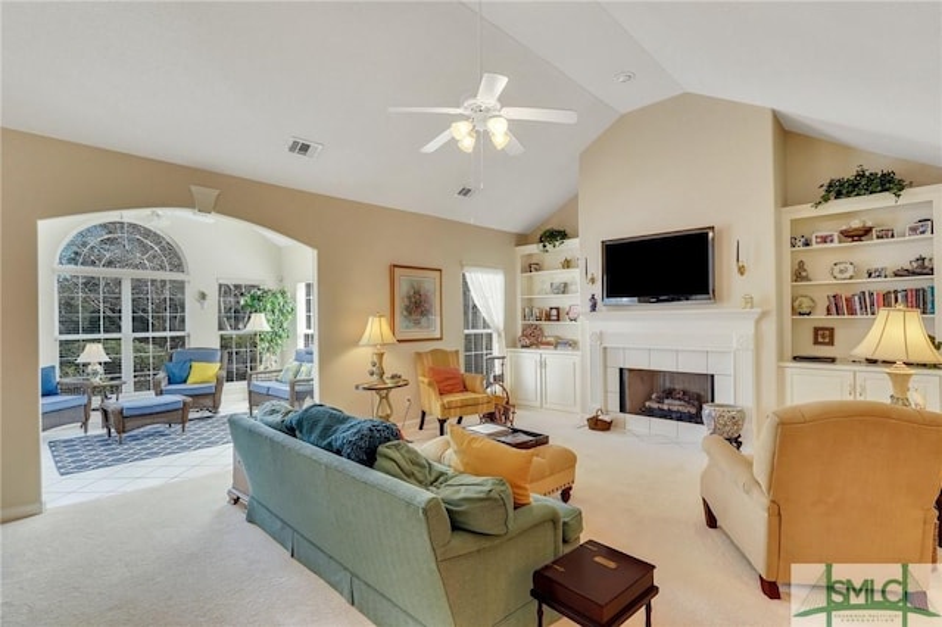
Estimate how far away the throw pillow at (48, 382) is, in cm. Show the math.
Endpoints: (47, 365), (50, 395)
True size ≈ 37.1 cm
Size in pixels = √((50 - 47)² + (395 - 365)²) = 30 px
Focal length ≈ 460 px
Distance from the camera = focal length · true size / size in pixels = 460 · 37.1 / 30 = 568.9 cm
